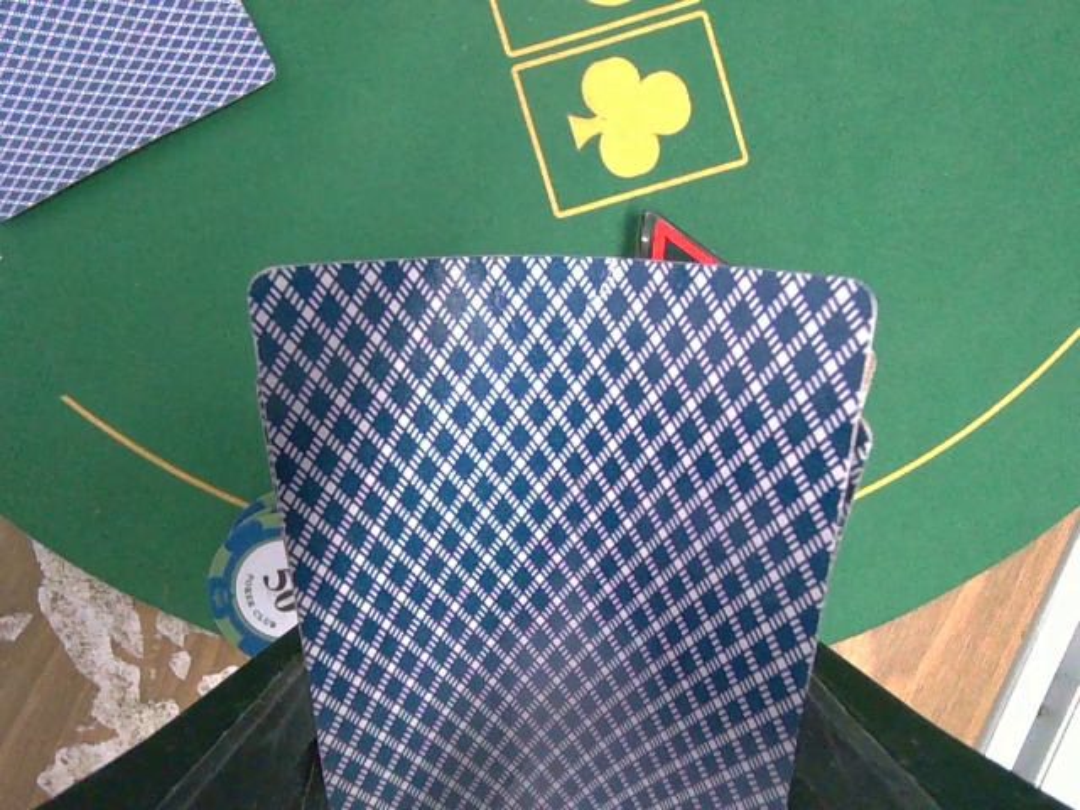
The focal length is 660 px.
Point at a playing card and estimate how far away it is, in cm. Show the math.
Pixel: (567, 476)
Endpoints: (286, 532), (839, 532)
Size in the image = 839 - 286 = 553 px
Real size ≈ 5.5 cm
Distance = focal length · real size / size in the image = 660 · 5.5 / 553 = 6.6 cm
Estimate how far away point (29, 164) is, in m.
0.174
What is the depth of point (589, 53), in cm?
17.9
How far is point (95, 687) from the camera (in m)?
0.182
